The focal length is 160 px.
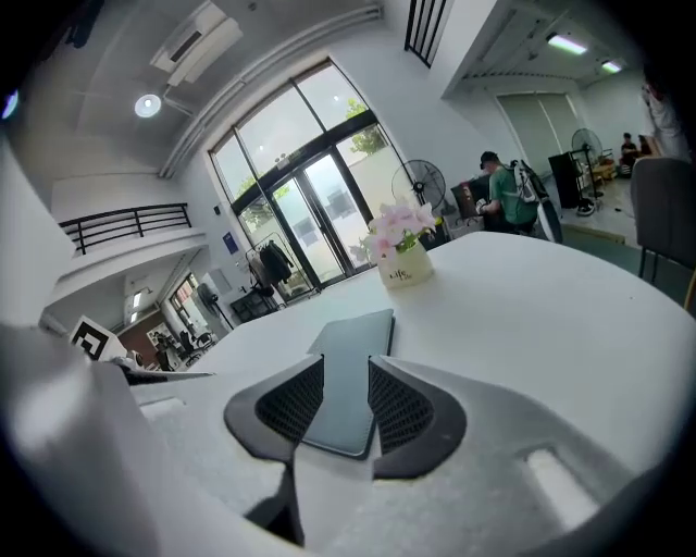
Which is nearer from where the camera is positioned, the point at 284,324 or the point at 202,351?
the point at 284,324

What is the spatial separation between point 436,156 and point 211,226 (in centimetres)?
479.4

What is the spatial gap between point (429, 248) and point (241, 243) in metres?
3.560

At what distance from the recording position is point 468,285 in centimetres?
24.0

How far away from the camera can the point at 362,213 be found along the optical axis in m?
2.858

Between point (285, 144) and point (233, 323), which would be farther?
point (233, 323)

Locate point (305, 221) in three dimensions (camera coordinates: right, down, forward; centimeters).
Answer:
(-76.0, -106.3, 313.1)

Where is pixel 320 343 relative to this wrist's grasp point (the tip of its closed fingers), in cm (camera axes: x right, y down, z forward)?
(-3.6, 7.4, 18.7)

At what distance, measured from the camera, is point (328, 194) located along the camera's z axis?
2.885m

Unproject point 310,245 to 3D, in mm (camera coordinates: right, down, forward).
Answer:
(-668, -604, 3273)

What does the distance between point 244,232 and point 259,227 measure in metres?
0.419

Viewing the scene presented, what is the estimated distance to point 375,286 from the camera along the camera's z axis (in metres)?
0.441

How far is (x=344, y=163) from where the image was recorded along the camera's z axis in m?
2.622

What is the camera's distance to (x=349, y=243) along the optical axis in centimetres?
312.0

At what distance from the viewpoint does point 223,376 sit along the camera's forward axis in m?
0.344

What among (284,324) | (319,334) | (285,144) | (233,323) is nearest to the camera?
(319,334)

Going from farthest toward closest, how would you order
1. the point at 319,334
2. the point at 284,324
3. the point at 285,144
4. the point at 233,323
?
1. the point at 233,323
2. the point at 285,144
3. the point at 284,324
4. the point at 319,334

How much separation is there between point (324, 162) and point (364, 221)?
52.89 inches

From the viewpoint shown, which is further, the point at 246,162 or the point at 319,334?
the point at 246,162

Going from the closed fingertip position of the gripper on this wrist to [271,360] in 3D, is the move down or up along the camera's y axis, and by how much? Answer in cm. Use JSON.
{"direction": "down", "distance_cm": 14.0}

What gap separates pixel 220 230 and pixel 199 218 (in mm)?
831

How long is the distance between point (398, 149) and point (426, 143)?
1.533ft

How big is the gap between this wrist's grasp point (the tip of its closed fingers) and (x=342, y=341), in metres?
0.176

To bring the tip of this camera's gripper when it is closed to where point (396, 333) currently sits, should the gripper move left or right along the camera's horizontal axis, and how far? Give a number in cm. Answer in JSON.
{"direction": "right", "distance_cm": 8.7}

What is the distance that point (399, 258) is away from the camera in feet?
1.095

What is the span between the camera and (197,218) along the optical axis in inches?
126.43

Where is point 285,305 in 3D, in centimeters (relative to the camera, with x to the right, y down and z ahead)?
(-134.3, 69.6, 367.1)
